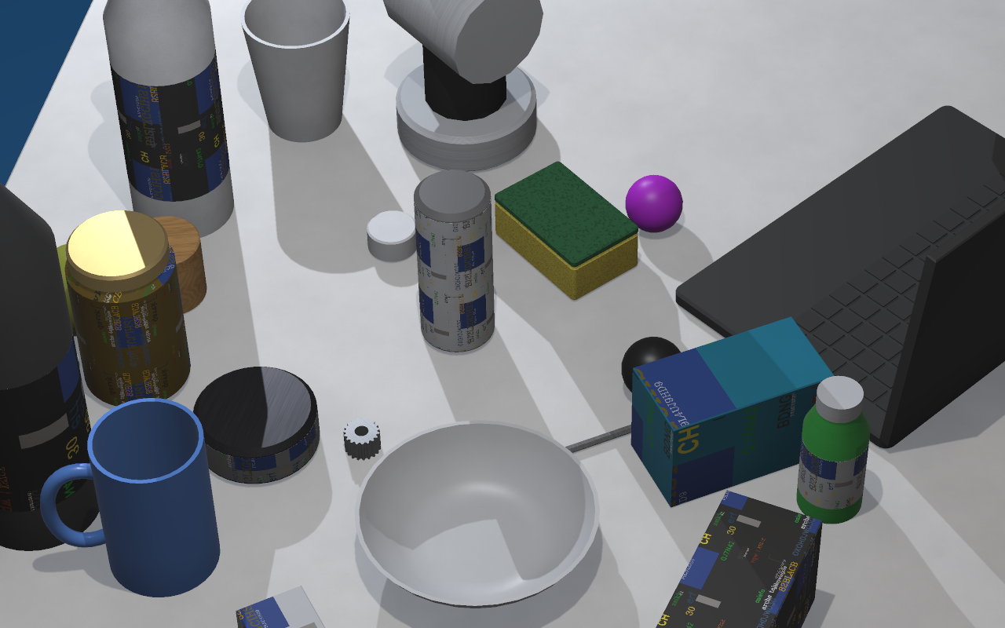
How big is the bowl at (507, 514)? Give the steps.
Physical span ≈ 16.0 cm
Edges: (355, 514), (599, 514)
Apparent span = 599 − 355 = 244 px
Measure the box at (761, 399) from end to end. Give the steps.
Physical span ≈ 14.9 cm
Edges: (631, 444), (834, 375)
Apparent span = √((834 − 631)² + (444 − 375)²) = 214 px
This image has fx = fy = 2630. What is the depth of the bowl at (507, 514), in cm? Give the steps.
Distance from the camera = focal length × physical span ÷ apparent span = 2630 × 16.0 ÷ 244 = 172.5 cm
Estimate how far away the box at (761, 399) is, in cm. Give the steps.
Distance from the camera = focal length × physical span ÷ apparent span = 2630 × 14.9 ÷ 214 = 183.1 cm
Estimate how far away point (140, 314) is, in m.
1.772
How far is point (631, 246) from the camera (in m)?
1.912
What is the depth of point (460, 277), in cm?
181.6
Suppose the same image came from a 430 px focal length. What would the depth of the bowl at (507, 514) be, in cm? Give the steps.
Distance from the camera = focal length × physical span ÷ apparent span = 430 × 16.0 ÷ 244 = 28.2 cm
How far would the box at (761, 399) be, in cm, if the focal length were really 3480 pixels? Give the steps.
Distance from the camera = focal length × physical span ÷ apparent span = 3480 × 14.9 ÷ 214 = 242.3 cm
